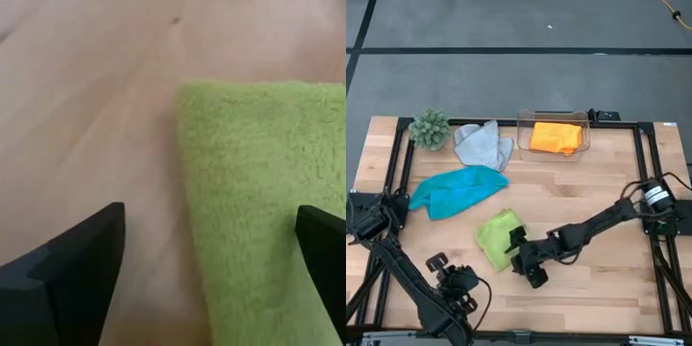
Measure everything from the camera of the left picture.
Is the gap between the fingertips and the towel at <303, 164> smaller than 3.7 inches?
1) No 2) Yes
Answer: 2
